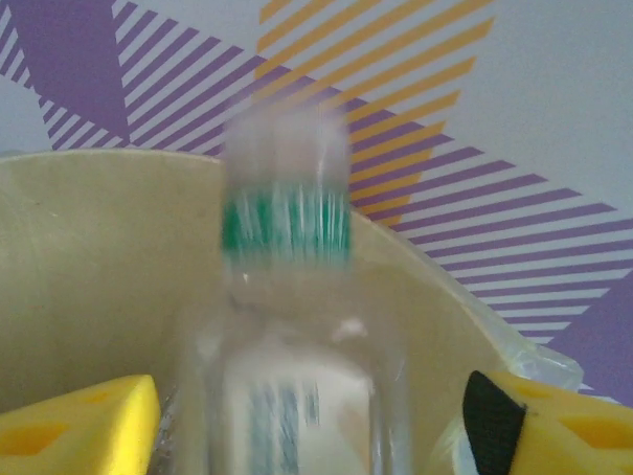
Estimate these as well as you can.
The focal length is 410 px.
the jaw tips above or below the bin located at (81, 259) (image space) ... Below
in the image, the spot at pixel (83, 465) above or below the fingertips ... Below
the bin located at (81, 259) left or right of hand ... Left
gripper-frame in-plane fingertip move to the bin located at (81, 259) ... 0.114 m left; 0.027 m down
